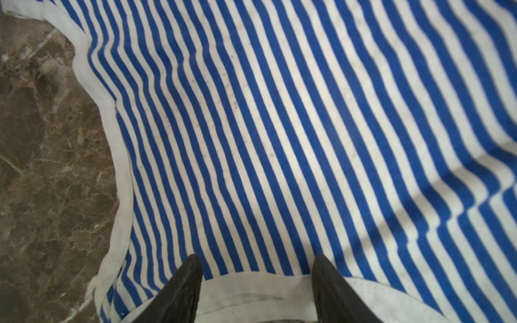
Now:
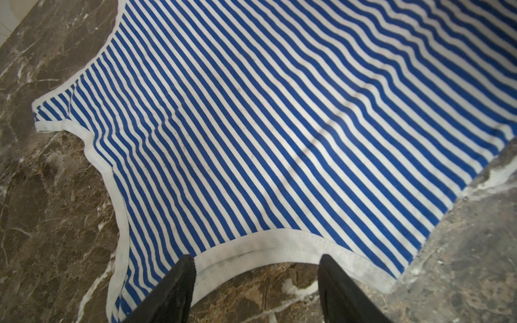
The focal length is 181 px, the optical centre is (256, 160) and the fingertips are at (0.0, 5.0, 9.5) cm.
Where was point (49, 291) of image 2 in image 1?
[47, 254]
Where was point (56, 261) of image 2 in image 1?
[57, 220]
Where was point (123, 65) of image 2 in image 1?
out of view
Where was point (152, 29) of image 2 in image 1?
out of view
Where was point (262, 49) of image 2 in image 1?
out of view
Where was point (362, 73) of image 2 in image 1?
out of view
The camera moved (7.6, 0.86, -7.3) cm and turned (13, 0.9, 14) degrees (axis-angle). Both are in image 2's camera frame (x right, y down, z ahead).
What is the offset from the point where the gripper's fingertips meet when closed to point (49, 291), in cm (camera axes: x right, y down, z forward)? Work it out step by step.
Same point in image 1: (47, 254)
Lens distortion: small
Without the rotation = (47, 254) rotated by (-13, -0.9, -14) degrees = (36, 381)
Disparity in y = 381 - 291 = 90 px
Pixels from centre = 381 - 160 = 221 px
Depth = (focal length * move down - pixels from centre * move ahead) / disparity = (181 * 0.86 - 221 * (-7.3)) / 90 = (155.66 - (-1613.3)) / 90 = 1768.96 / 90 = 19.7 cm
Right of the camera ≈ -22.6 cm
Down from the camera ≈ 13.3 cm
Offset = (right, down, depth) - fingertips = (-22.6, 13.3, 19.7) - (0.0, 5.0, 9.5) = (-22.6, 8.3, 10.2) cm
Between the fingers? no
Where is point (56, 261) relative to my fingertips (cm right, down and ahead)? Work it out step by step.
Same point in image 1: (57, 220)
Lens distortion: small
Without the rotation = (57, 220) rotated by (-13, -0.9, -14) degrees = (49, 329)
Disparity in y = 329 - 261 = 68 px
Pixels from centre = 329 - 160 = 169 px
Depth = (focal length * move down - pixels from centre * move ahead) / disparity = (181 * 0.86 - 169 * (-7.3)) / 68 = (155.66 - (-1233.7)) / 68 = 1389.36 / 68 = 20.4 cm
Right of the camera ≈ -22.5 cm
Down from the camera ≈ 10.6 cm
Offset = (right, down, depth) - fingertips = (-22.5, 10.6, 20.4) - (0.0, 5.0, 9.5) = (-22.5, 5.6, 10.9) cm
Between the fingers? no
